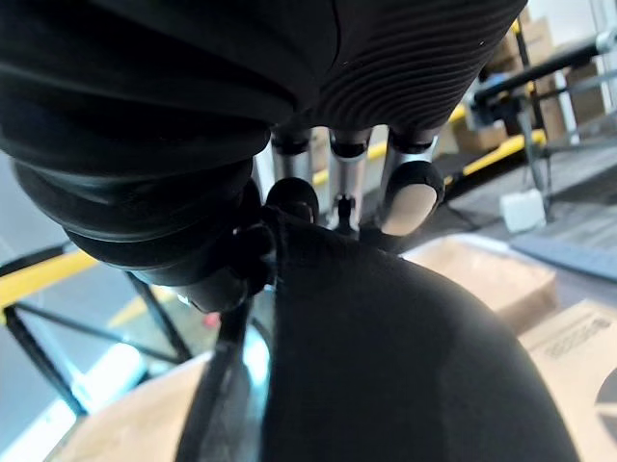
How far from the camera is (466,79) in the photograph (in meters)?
0.075

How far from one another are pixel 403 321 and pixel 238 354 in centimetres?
5.1

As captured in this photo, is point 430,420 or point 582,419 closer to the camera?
point 430,420

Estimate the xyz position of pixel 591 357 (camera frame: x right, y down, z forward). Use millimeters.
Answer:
(146, 57, 143)

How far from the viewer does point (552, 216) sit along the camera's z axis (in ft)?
3.587

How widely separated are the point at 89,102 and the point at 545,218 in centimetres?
142.3

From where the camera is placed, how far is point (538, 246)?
22.5 centimetres

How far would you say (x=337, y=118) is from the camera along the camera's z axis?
8.5cm

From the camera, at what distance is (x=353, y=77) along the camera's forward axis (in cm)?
6.7

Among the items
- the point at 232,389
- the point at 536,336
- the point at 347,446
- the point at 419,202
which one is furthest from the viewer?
the point at 536,336

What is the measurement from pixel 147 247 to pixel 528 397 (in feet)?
0.245

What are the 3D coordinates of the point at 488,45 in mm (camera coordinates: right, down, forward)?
(43, -45, 65)

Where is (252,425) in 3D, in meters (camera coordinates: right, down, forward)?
(-0.013, 0.051, 0.082)

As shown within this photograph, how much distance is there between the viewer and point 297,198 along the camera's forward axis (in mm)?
113

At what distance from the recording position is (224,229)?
0.068m

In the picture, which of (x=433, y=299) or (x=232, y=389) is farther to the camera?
(x=232, y=389)

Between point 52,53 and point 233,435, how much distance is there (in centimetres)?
9.0

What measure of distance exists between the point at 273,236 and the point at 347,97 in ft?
0.134

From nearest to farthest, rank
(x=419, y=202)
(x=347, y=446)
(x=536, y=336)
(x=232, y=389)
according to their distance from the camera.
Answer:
(x=347, y=446) → (x=232, y=389) → (x=419, y=202) → (x=536, y=336)

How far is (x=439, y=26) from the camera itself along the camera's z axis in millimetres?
56

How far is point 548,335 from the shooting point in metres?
0.165

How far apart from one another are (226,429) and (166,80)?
0.085 metres

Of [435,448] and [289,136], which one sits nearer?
[435,448]
